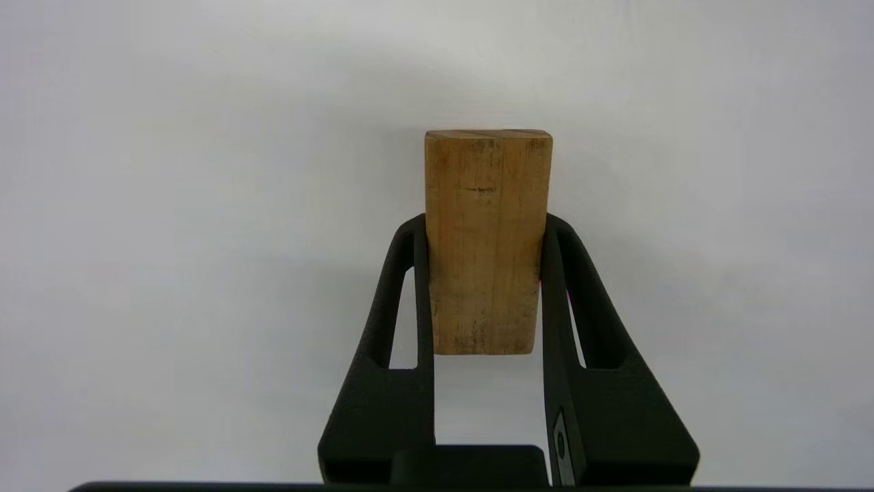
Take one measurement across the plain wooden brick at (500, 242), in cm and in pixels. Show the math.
Physical span ≈ 3.3 cm
Edges: (427, 242), (542, 242)
Span in the image = 542 − 427 = 115 px
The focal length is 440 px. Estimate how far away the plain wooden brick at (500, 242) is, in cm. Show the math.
Distance from the camera = focal length × physical span ÷ span in the image = 440 × 3.3 ÷ 115 = 12.6 cm
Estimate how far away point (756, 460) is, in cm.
23.4
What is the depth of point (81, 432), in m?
0.194
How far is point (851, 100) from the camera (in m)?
0.180
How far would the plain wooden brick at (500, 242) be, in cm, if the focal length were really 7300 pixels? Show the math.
Distance from the camera = focal length × physical span ÷ span in the image = 7300 × 3.3 ÷ 115 = 209.5 cm
